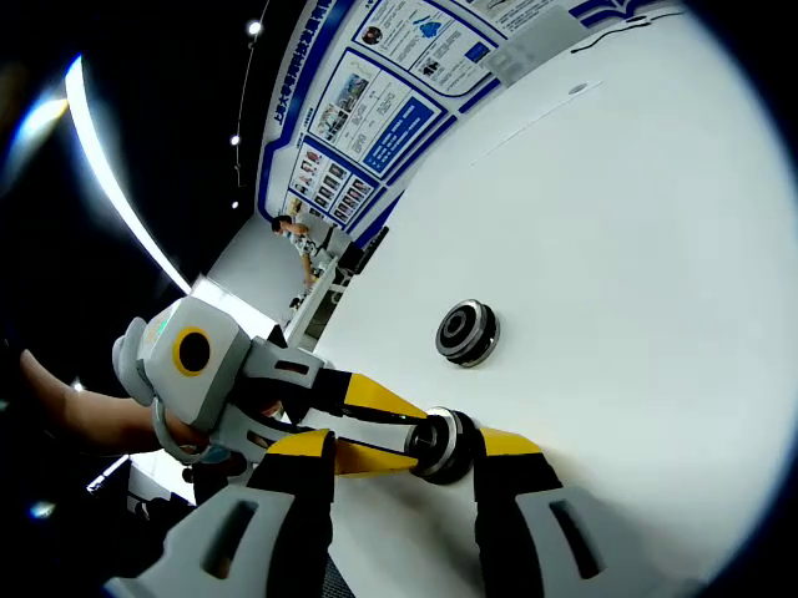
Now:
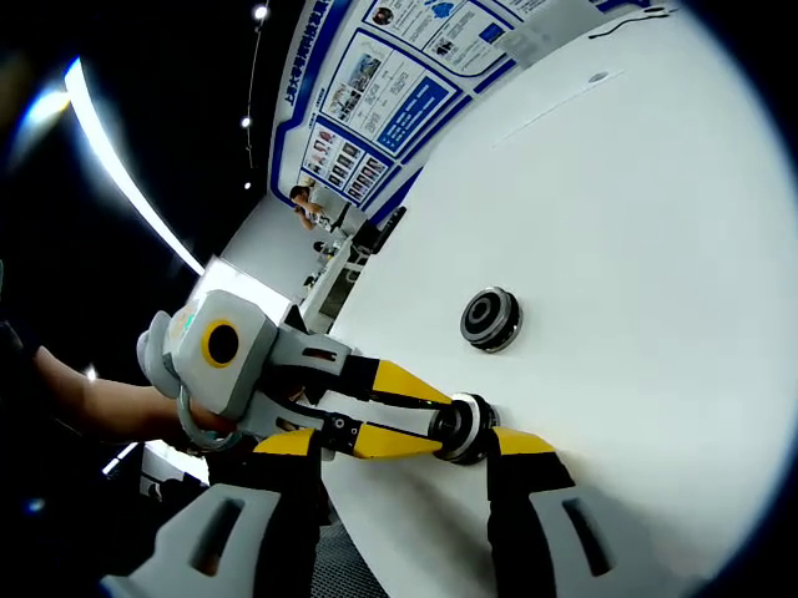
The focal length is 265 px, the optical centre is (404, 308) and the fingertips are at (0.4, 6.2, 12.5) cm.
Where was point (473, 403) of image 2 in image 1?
[449, 417]
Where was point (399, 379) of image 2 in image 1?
[372, 392]
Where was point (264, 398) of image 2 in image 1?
[236, 410]
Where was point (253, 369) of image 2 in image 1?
[226, 380]
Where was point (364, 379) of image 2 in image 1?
[336, 392]
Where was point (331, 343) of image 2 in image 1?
[304, 356]
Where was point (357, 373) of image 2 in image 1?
[329, 386]
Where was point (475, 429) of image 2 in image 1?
[452, 444]
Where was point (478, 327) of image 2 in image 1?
[453, 340]
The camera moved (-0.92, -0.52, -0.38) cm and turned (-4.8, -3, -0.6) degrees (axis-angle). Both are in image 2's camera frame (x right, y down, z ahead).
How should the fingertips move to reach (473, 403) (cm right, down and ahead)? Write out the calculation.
In image 1: (449, 417)
Lens distortion: too large to triangulate
Depth by eye ≈ 13.3 cm
Right of the camera ≈ 3.7 cm
Down from the camera ≈ 5.1 cm
Offset = (right, down, depth) - fingertips = (3.7, 5.1, 13.3) - (0.4, 6.2, 12.5) = (3.3, -1.1, 0.8) cm
Would the fingertips close on that exact spot? maybe
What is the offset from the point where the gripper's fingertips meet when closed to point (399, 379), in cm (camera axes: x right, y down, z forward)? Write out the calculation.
In image 1: (372, 392)
Lens distortion: too large to triangulate
Depth by eye ≈ 14.7 cm
Right of the camera = (x - centre x) × depth / focal length = (399 - 404) × 14.7 / 265 = -0.3 cm
Down from the camera = (y - centre y) × depth / focal length = (379 - 308) × 14.7 / 265 = 3.9 cm
Offset = (right, down, depth) - fingertips = (-0.3, 3.9, 14.7) - (0.4, 6.2, 12.5) = (-0.7, -2.3, 2.2) cm
Would the fingertips close on that exact spot? no
